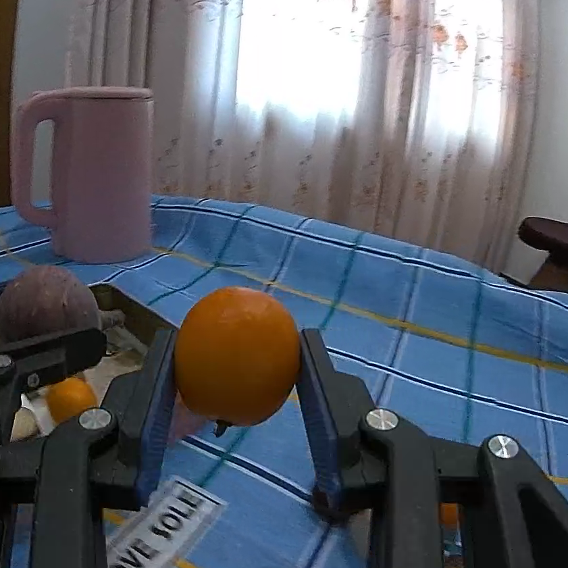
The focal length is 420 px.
width of the orange at <238, 342>	3.3 cm
the orange at <238, 342> depth from viewpoint	10.2 cm
camera range to the blue plaid cloth at <471, 354>	34.8 cm
